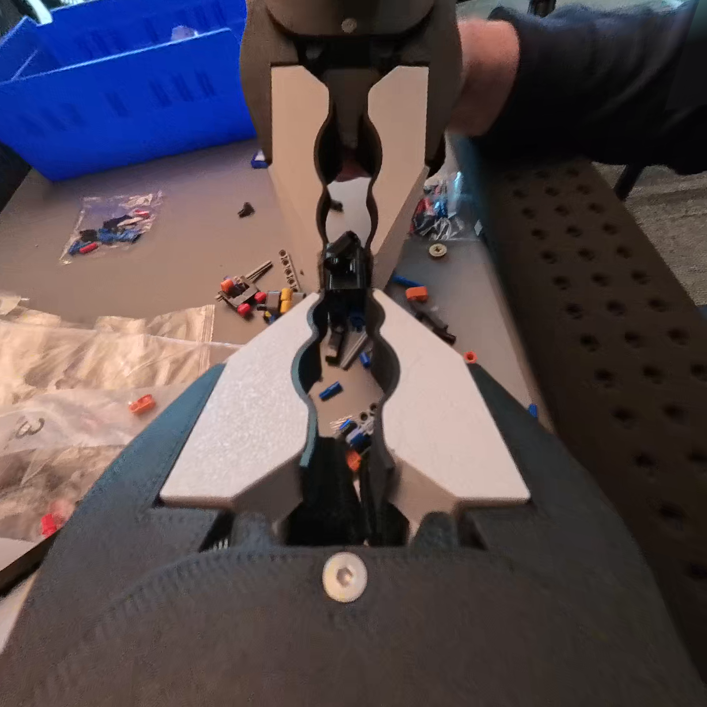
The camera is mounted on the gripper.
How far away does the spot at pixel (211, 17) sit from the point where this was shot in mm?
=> 428 millimeters
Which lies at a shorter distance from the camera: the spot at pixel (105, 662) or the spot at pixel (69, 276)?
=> the spot at pixel (105, 662)
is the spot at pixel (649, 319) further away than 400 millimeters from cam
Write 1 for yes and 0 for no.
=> 0
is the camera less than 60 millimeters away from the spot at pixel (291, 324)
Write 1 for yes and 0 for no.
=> 0
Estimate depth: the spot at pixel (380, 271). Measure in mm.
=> 151 millimeters
